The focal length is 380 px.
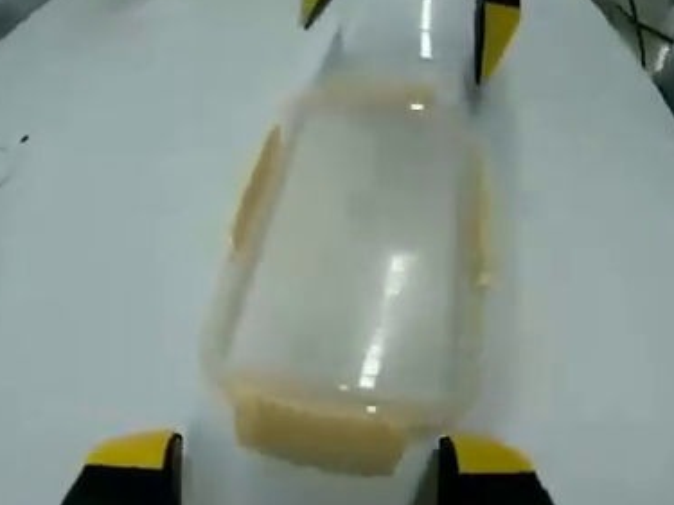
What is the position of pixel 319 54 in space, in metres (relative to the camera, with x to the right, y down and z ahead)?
(-0.012, -0.151, 0.261)

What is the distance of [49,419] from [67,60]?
1.393ft

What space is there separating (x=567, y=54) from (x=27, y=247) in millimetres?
458

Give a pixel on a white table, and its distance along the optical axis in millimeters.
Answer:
(13, 283), 175 millimeters

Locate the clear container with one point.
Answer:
(365, 266)

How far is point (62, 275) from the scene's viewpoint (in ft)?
0.57

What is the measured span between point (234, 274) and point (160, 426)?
0.252 feet

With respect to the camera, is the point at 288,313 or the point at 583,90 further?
the point at 583,90

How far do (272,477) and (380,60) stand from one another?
0.27m

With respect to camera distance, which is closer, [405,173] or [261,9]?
[405,173]

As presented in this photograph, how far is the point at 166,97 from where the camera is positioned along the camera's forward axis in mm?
250

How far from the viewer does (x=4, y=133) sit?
10.67 inches

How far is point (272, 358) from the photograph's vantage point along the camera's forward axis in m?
0.15

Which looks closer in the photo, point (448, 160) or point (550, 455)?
point (550, 455)

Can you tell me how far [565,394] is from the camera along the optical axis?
13.2cm

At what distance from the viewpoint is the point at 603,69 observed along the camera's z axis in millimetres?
258

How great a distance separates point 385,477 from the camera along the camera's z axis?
12.3 cm

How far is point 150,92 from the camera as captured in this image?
257 mm

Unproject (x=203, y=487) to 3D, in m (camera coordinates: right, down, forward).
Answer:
(-0.051, 0.092, 0.121)
